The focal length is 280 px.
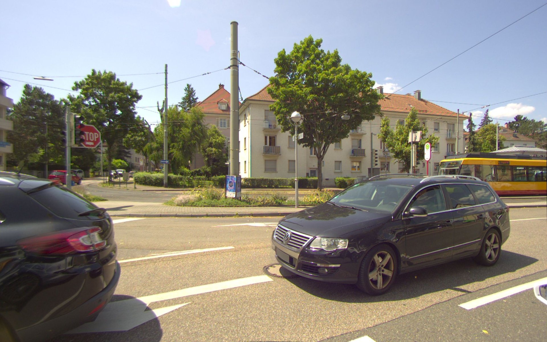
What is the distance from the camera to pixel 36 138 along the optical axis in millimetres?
42650

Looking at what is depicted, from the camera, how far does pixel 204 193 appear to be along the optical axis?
11586mm

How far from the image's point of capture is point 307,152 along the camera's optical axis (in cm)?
3626

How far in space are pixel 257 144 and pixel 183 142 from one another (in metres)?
8.71

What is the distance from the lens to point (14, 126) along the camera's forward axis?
1695 inches

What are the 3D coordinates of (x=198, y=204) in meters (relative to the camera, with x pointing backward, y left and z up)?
(-10.86, 2.97, -1.17)

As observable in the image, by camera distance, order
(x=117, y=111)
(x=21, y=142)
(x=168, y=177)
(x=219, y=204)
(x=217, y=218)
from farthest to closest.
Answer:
(x=21, y=142) → (x=117, y=111) → (x=168, y=177) → (x=219, y=204) → (x=217, y=218)

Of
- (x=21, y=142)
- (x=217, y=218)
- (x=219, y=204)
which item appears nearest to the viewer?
(x=217, y=218)

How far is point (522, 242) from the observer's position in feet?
21.0

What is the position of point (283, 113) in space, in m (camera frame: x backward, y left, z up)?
(-22.89, -0.61, 4.68)

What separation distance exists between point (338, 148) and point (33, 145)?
157 feet

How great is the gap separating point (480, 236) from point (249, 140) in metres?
29.6

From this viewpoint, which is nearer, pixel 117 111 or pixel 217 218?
pixel 217 218

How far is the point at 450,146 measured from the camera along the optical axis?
1707 inches

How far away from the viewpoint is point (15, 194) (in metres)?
2.08

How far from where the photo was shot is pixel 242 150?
37.4 m

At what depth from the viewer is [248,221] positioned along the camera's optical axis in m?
8.32

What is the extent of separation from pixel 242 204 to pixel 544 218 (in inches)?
421

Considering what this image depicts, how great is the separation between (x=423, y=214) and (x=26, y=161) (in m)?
66.0

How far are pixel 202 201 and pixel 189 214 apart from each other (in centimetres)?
174

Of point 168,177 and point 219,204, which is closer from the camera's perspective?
point 219,204

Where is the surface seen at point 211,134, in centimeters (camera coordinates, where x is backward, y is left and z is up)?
(-4447, 1010, 584)

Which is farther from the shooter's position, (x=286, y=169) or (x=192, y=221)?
(x=286, y=169)
